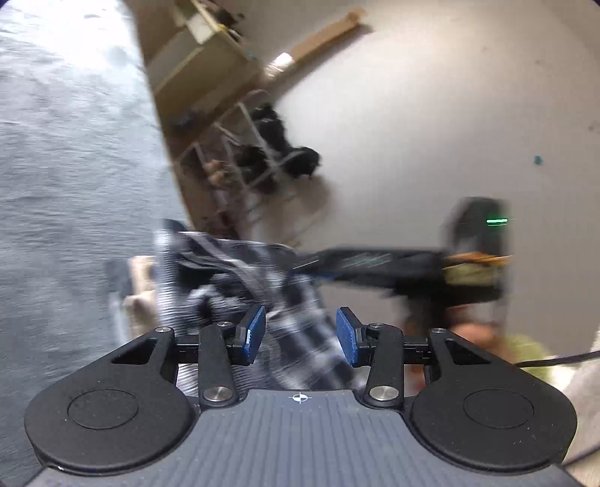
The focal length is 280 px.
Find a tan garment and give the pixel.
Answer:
(141, 277)

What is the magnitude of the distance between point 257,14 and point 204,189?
123.4 centimetres

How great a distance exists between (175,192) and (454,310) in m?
0.464

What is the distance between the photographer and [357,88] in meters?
1.206

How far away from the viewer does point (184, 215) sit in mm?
457

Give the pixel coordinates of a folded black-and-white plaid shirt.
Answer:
(240,285)

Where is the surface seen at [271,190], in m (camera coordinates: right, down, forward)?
(-0.141, -0.273, 1.304)

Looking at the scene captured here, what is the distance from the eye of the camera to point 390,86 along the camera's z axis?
3.761 feet

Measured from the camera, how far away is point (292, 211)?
1346 mm

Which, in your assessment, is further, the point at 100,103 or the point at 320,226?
the point at 320,226

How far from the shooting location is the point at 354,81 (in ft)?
3.970

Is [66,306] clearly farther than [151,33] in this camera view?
No

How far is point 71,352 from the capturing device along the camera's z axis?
17.0 centimetres

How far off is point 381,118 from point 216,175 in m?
0.803

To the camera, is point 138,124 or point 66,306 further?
point 138,124

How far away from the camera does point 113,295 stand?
242 mm

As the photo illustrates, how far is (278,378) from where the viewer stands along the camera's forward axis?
0.674 ft

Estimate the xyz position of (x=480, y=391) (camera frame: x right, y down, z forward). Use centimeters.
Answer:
(4.8, 3.8, 5.7)

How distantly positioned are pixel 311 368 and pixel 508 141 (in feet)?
4.331
